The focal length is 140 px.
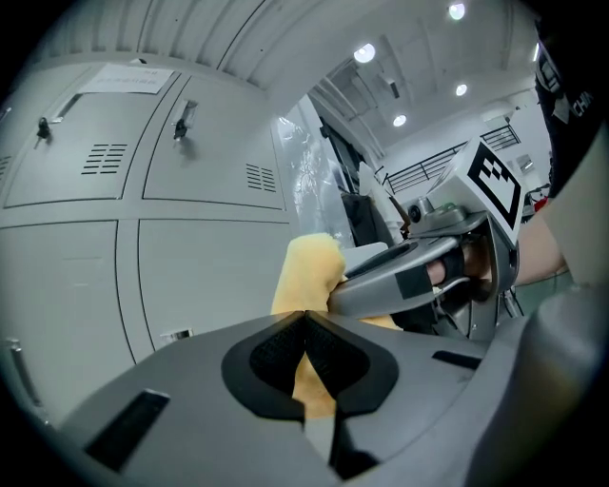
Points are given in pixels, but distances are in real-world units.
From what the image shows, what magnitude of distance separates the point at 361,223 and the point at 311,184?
1.931 feet

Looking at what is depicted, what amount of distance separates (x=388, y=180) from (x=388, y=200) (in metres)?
5.82

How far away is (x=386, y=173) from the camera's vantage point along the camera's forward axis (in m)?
5.26

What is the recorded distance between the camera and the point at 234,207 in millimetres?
232

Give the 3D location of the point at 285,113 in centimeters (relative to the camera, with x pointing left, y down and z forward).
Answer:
(17.6, -121.4, 109.7)

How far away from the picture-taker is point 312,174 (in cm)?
59.5

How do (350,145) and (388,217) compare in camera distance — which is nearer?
(388,217)

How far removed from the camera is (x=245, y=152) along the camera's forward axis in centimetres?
27.5

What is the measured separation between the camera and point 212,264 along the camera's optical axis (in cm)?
18.7

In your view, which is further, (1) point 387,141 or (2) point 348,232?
(1) point 387,141

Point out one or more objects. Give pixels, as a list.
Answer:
- cloth (306,271)

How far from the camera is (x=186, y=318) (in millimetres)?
143

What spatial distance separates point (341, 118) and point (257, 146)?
4.72 meters

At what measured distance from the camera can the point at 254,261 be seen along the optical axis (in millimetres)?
235

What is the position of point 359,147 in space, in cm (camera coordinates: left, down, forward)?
(-201.4, -344.2, 457.2)

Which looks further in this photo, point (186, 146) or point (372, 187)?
point (372, 187)

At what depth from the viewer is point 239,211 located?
237mm

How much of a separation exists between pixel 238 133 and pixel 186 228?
0.25m
